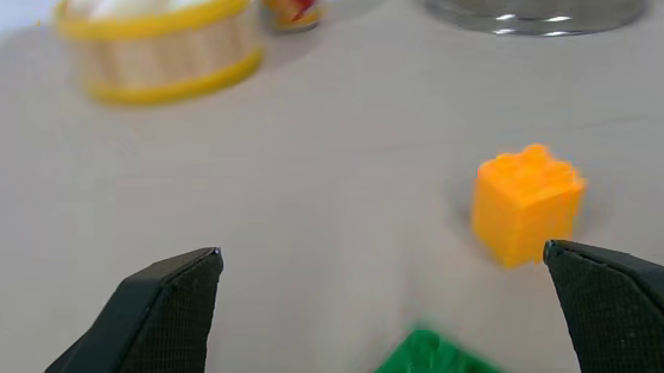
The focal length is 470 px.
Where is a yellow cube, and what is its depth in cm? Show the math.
Location: (527, 193)
Edge pixels: (479, 236), (571, 166)
Apparent size = sqrt((571 - 479)^2 + (236 - 166)^2) = 116 px
Physical size ≈ 4.8 cm
Distance from the camera = focal length * physical size / apparent size = 470 * 4.8 / 116 = 19.4 cm
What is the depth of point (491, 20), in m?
0.449
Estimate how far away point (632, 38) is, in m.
0.423
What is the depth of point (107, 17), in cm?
35.1
